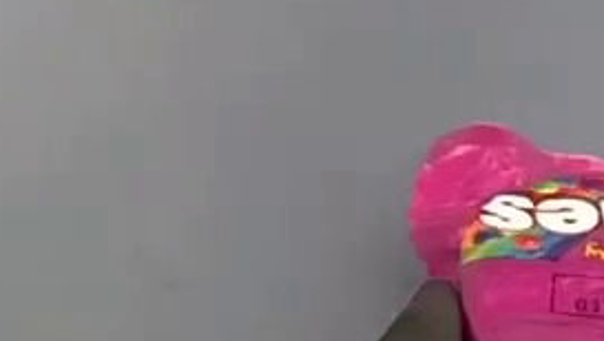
1. what is distance of pixel x=200, y=54 to the camera
Use centimeters. A rough figure will do.
That's 19 cm.
2. Range to pixel x=9, y=286? Use centimeters. A rough figure will do.
16 cm, roughly.
3. Where along the depth axis is pixel x=7, y=317, counting from the camera? Use centimeters. A rough figure will do.
Maybe 16 cm.
4. Give me the depth of pixel x=211, y=87. Use centimeters. A rough figure will do.
It's roughly 18 cm from the lens.
5. Checking: how far is pixel x=328, y=176 from my camera right now? Use centimeters. A rough figure will do.
16 cm.
